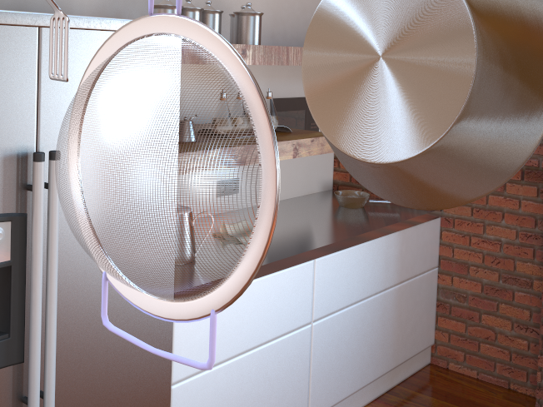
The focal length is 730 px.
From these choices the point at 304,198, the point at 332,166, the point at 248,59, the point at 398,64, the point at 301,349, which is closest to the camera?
the point at 398,64

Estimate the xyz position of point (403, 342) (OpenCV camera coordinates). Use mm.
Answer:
(675, 700, 3908)

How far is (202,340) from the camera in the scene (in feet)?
8.82

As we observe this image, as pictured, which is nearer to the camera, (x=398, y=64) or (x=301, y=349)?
(x=398, y=64)

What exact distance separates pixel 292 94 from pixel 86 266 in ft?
6.86

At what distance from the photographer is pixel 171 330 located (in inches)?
100

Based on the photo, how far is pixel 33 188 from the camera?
77.5 inches

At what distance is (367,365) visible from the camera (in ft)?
12.0

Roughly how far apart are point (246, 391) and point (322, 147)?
3.38ft

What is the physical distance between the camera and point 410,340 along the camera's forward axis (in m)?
3.96

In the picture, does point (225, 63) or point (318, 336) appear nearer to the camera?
point (225, 63)

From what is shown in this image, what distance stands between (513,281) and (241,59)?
3.56 meters

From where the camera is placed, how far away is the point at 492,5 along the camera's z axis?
41cm

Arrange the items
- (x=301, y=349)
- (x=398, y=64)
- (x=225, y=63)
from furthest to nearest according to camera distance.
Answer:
(x=301, y=349), (x=225, y=63), (x=398, y=64)

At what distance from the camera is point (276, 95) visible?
12.9 ft

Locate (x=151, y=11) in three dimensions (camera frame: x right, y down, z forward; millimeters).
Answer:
(-107, -170, 634)

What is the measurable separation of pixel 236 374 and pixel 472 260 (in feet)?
5.48

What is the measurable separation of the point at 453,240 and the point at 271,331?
1.46 metres

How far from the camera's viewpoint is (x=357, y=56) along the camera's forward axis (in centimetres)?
45

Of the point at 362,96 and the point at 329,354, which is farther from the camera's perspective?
the point at 329,354

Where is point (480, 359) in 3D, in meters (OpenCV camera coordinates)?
(1.10, 0.81, 4.05)

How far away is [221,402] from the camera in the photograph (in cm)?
283

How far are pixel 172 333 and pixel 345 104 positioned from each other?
2.18 m
